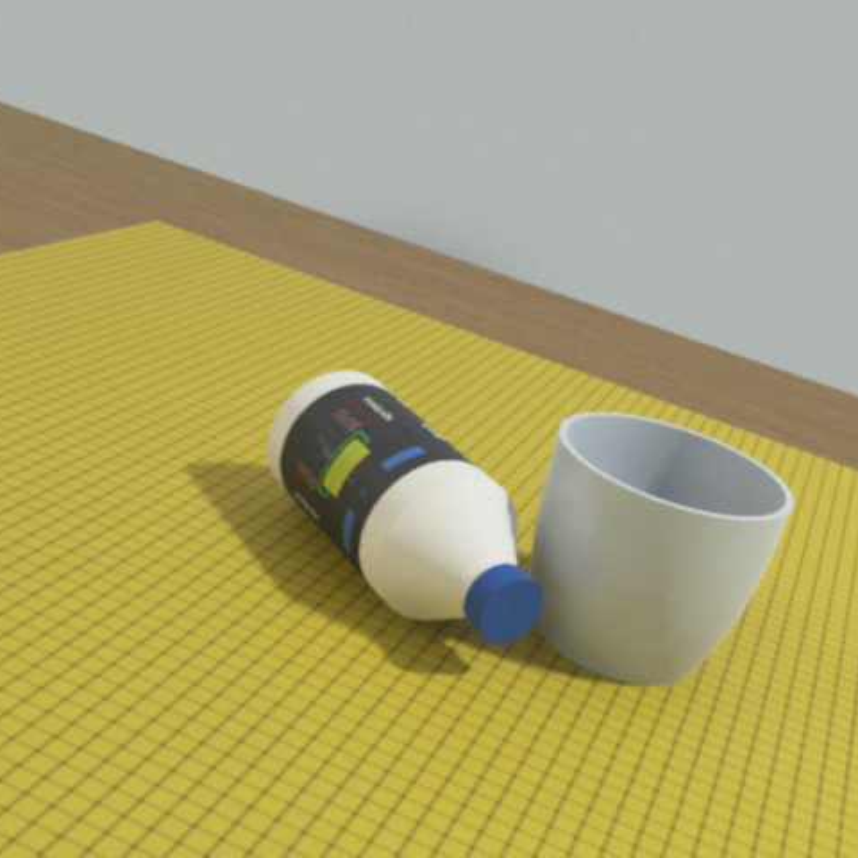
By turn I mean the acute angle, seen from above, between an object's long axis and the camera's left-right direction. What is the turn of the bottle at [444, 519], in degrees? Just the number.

59

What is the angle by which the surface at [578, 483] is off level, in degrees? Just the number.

90

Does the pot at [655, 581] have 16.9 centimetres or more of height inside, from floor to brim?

No

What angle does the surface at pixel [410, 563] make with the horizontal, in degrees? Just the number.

88

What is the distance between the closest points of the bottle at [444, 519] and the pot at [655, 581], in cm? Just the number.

0.8

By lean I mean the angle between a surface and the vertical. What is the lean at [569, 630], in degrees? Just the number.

18

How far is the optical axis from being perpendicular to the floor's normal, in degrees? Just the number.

20

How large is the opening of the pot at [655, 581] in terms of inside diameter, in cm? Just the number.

9.9

